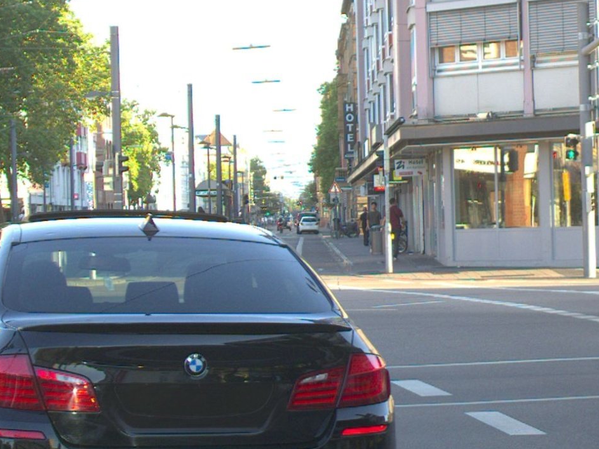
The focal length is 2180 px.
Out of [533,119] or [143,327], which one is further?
[533,119]

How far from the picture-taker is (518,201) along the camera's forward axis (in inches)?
2192

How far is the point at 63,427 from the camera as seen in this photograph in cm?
756

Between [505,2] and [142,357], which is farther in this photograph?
[505,2]

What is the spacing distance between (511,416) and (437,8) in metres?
41.4

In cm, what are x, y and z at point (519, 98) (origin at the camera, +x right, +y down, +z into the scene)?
(555, -315, 5471)

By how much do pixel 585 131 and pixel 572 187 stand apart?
1971 mm

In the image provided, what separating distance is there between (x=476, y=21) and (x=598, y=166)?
756 centimetres

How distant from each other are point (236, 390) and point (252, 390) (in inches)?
2.5

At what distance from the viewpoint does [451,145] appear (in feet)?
199

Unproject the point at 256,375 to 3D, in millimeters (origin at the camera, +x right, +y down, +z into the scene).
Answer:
(-151, 530, 7719)

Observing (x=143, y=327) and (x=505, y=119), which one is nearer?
(x=143, y=327)

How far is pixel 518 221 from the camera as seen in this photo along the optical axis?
55652 millimetres

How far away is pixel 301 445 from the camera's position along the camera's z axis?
780 centimetres

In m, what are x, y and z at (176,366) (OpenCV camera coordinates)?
(-0.43, 0.50, 7.67)

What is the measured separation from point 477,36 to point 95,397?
48.5 metres

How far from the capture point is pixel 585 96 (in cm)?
5324

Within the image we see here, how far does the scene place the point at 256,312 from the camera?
25.3 feet

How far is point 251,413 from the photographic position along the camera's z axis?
766cm

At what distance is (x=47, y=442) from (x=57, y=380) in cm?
23

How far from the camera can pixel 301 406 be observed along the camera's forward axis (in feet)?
25.1
